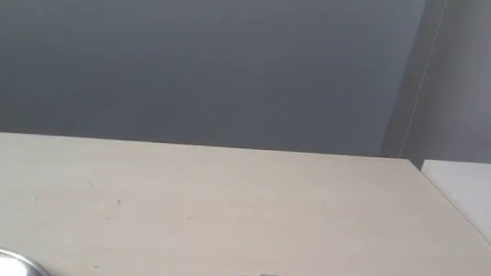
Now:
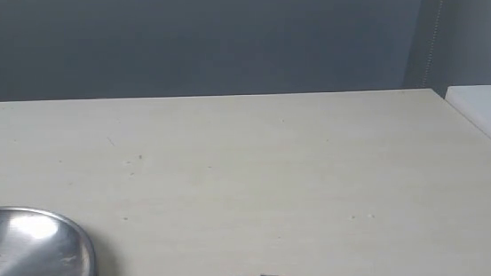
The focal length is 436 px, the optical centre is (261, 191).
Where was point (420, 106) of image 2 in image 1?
[397, 177]
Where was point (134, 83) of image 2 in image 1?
[121, 125]
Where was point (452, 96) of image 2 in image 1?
[428, 169]
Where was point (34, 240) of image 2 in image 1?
out of view
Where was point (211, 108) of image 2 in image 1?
[196, 159]
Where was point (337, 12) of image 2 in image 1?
[325, 79]
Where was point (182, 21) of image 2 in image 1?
[175, 72]
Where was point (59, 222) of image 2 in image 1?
[28, 265]
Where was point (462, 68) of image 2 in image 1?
[437, 142]
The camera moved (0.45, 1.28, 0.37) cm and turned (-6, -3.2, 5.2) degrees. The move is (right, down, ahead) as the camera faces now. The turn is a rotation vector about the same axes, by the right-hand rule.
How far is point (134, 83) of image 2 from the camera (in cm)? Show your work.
Match in image 1: (121, 125)
Lens distortion: small
Corrected for the turn = (121, 125) rotated by (6, 3.2, -5.2) degrees = (137, 91)
Disparity in y = 91 - 83 = 8 px, too small to triangulate
Depth by eye: about 86.6 cm
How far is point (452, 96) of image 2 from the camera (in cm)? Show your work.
Match in image 1: (428, 169)
Lens distortion: small
Corrected for the turn = (428, 169) rotated by (6, 3.2, -5.2) degrees = (454, 105)
Disparity in y = 105 - 96 = 9 px, too small to triangulate
Depth by eye: about 66.5 cm
